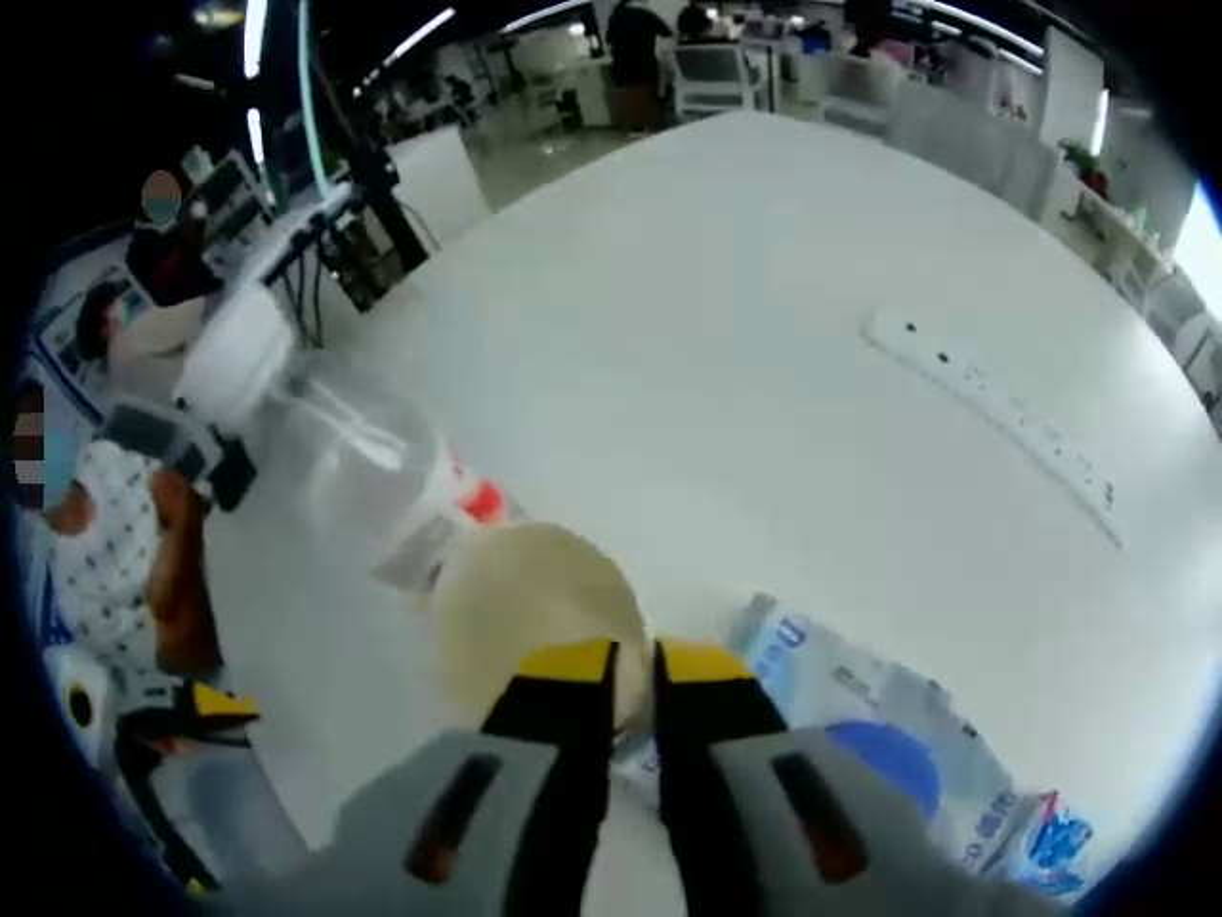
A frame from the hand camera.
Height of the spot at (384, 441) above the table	13 centimetres.
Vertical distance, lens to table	19 centimetres.
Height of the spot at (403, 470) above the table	12 centimetres.
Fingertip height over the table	5 centimetres.
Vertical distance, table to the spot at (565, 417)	0 centimetres.
